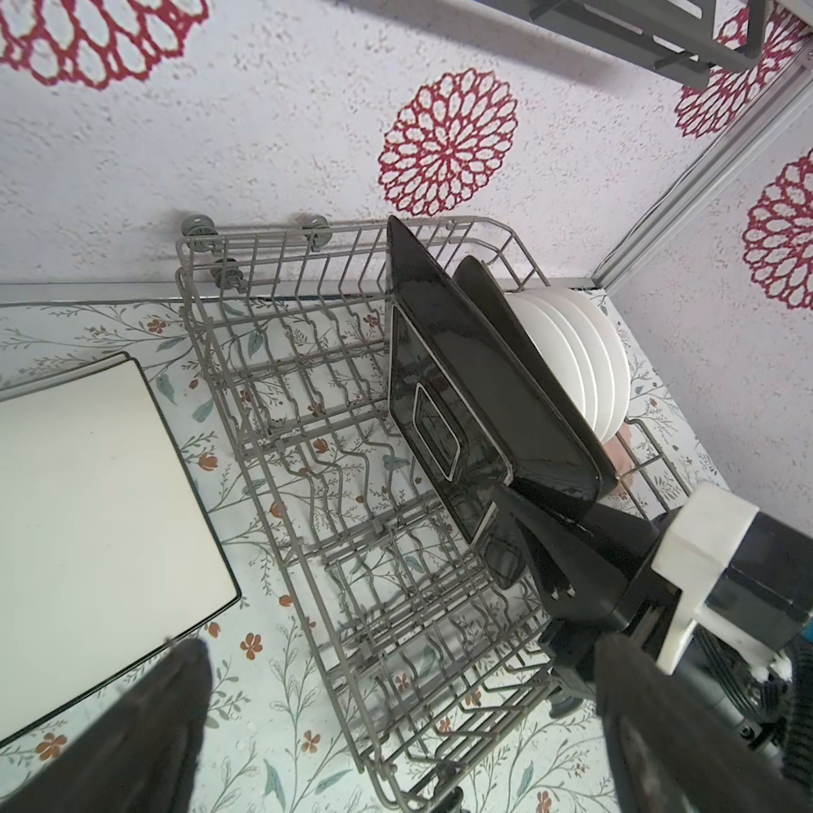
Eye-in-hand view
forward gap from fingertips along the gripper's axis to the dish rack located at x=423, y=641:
0.214 m
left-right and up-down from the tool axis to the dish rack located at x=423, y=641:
Right by 0.016 m, down by 0.275 m
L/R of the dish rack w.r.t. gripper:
Right
